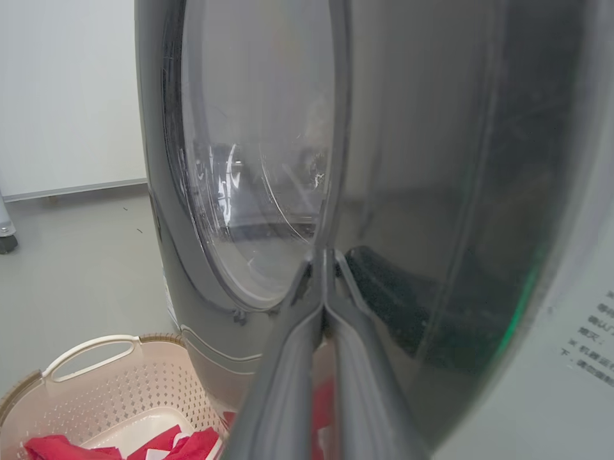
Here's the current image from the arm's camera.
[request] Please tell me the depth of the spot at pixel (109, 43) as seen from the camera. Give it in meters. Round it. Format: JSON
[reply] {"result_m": 0.87}
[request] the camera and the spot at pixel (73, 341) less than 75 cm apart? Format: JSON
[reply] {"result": true}
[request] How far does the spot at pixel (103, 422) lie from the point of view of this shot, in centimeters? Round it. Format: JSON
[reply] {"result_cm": 39}
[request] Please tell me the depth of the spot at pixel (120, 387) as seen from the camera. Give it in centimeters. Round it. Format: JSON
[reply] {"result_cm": 40}
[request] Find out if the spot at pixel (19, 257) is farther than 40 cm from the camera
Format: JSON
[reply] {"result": true}
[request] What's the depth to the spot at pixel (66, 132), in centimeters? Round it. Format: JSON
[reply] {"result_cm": 87}
